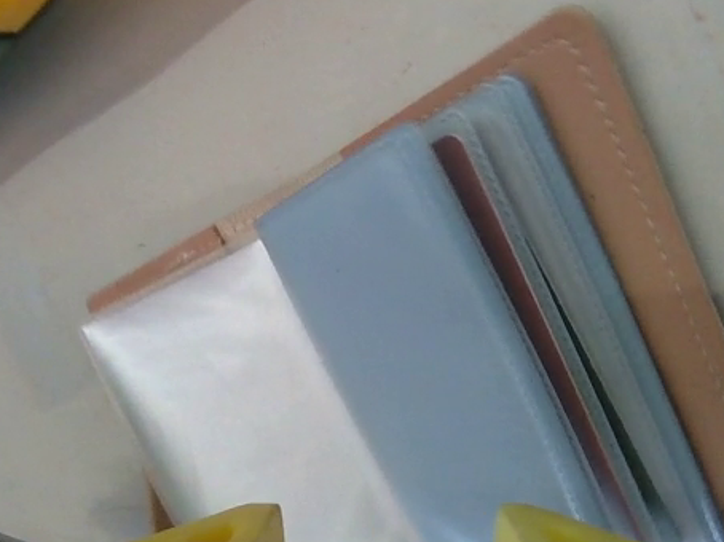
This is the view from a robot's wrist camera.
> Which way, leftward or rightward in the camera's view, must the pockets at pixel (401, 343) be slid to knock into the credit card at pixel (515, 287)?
Rightward.
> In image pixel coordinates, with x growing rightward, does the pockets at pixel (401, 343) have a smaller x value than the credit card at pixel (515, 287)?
Yes.
